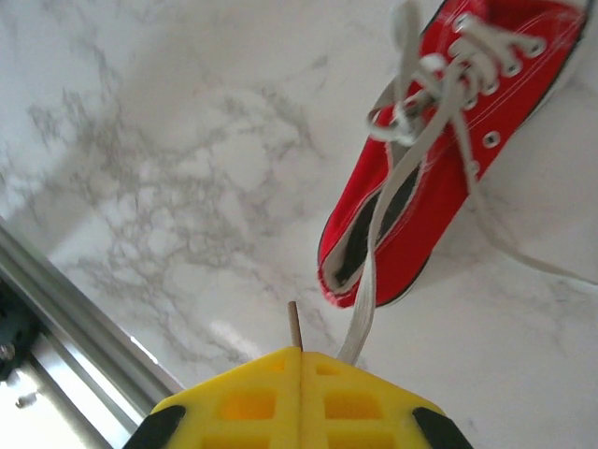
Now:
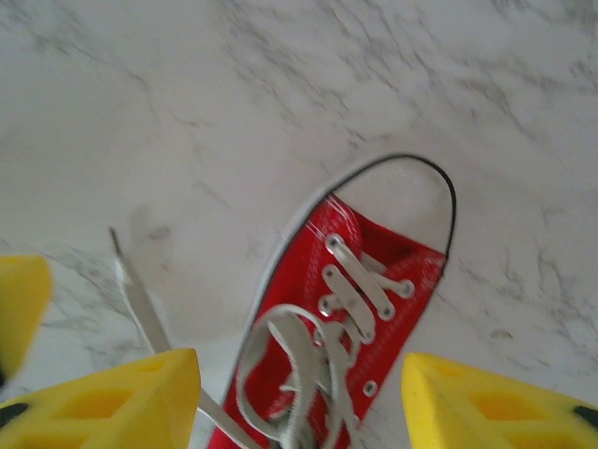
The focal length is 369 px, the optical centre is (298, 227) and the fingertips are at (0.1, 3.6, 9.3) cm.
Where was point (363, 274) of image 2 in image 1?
[487, 34]
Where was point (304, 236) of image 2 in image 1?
[434, 28]
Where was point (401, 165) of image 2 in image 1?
out of view
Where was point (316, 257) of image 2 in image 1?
[443, 40]
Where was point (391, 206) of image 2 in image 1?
out of view
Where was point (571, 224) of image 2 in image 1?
out of view
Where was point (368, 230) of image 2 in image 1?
[495, 2]
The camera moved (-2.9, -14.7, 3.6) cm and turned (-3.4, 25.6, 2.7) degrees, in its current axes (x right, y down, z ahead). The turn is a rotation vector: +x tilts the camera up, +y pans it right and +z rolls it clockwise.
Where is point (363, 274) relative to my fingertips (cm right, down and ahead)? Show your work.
Same point in image 1: (487, 34)
Lens distortion: small
Without the rotation = (487, 34) rotated by (3.4, -25.6, -2.7) degrees = (302, 23)
Parallax in y = 23 − 274 = -251 px
Pixels from centre = 23 − 227 = -204 px
Depth = (focal length × move down − pixels from centre × move ahead) / parallax = (369 × (-14.7) − (-204) × 3.6) / (-251) = (-5424.3 − (-734.4)) / (-251) = -4689.9 / (-251) = 18.7 cm
Right of the camera = (x − centre x) × depth / focal length = (363 − 298) × 18.7 / 369 = 3.3 cm
Down from the camera = (y − centre y) × depth / focal length = (274 − 227) × 18.7 / 369 = 2.4 cm
Offset = (right, down, depth) − fingertips = (3.3, 2.4, 18.7) − (0.1, 3.6, 9.3) = (3.2, -1.2, 9.4) cm
Would closing now pinch that exact spot? no
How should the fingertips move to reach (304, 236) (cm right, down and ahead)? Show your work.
Same point in image 1: (434, 28)
Lens distortion: small
Without the rotation = (434, 28) rotated by (3.4, -25.6, -2.7) degrees = (255, 8)
Parallax in y = 8 − 236 = -228 px
Pixels from centre = 8 − 227 = -219 px
Depth = (focal length × move down − pixels from centre × move ahead) / parallax = (369 × (-14.7) − (-219) × 3.6) / (-228) = (-5424.3 − (-788.4)) / (-228) = -4635.9 / (-228) = 20.3 cm
Right of the camera = (x − centre x) × depth / focal length = (304 − 298) × 20.3 / 369 = 0.3 cm
Down from the camera = (y − centre y) × depth / focal length = (236 − 227) × 20.3 / 369 = 0.5 cm
Offset = (right, down, depth) − fingertips = (0.3, 0.5, 20.3) − (0.1, 3.6, 9.3) = (0.2, -3.1, 11.0) cm
Would closing now pinch that exact spot? no
